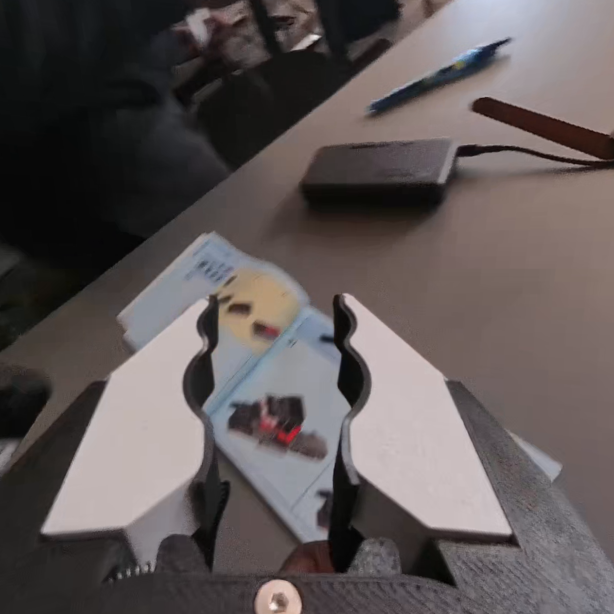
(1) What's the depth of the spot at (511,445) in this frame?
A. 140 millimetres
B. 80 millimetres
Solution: B
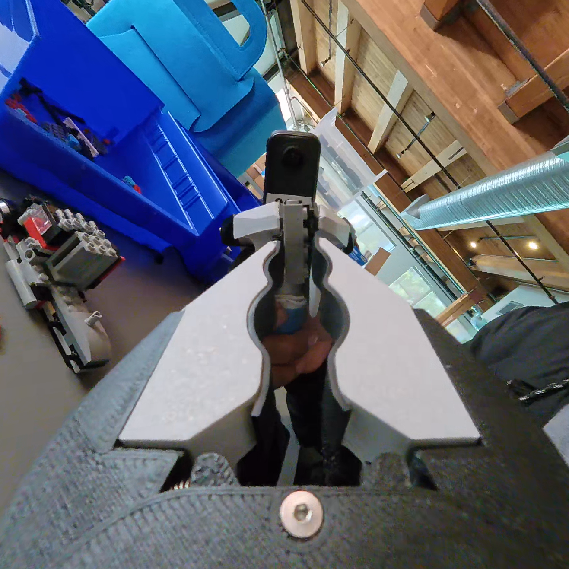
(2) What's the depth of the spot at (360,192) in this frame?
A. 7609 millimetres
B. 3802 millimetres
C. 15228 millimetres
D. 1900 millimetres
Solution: D
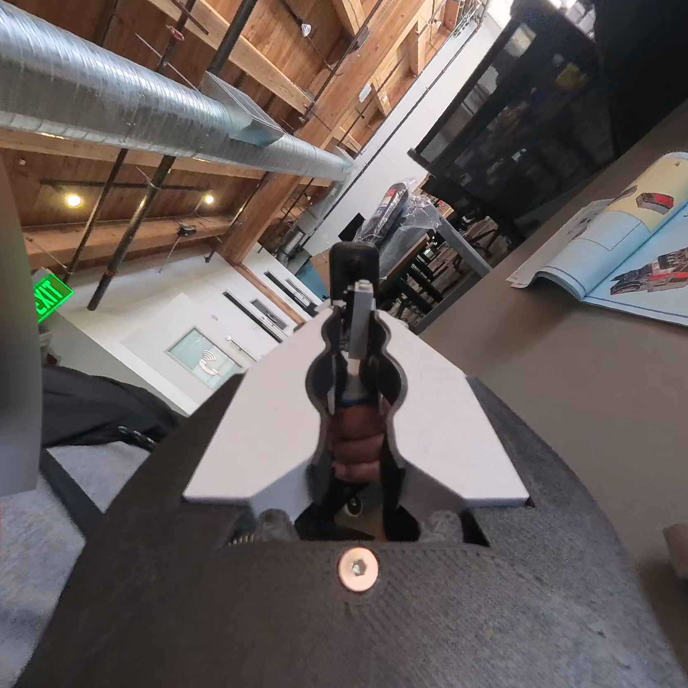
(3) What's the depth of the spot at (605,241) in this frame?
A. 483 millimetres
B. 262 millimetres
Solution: B
